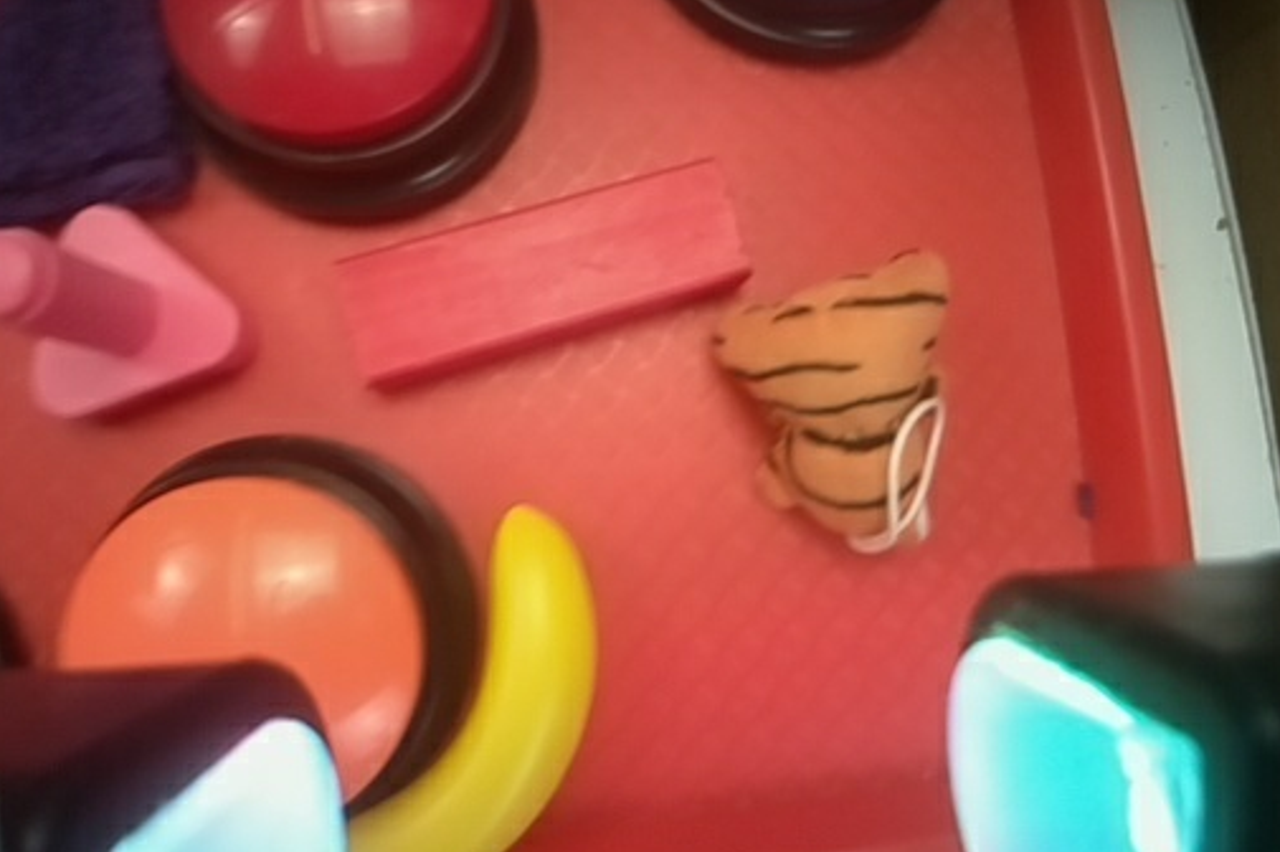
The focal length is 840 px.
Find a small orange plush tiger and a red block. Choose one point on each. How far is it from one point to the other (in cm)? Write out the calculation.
Small orange plush tiger: pixel (842, 399), depth ≈ 16.9 cm
Red block: pixel (541, 267), depth ≈ 18.8 cm
Offset across the image ≈ 7.0 cm
Depth offset = 18.8 - 16.9 = 1.9 cm
Distance = sqrt(offset across the image^2 + depth offset^2) = sqrt(7.0^2 + 1.9^2) = 7.3 cm
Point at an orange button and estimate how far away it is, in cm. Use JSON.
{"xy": [262, 579], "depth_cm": 15.8}
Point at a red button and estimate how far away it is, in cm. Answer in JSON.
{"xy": [340, 19], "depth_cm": 16.5}
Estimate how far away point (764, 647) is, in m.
0.200
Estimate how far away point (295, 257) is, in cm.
19.7
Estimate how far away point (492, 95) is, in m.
0.187
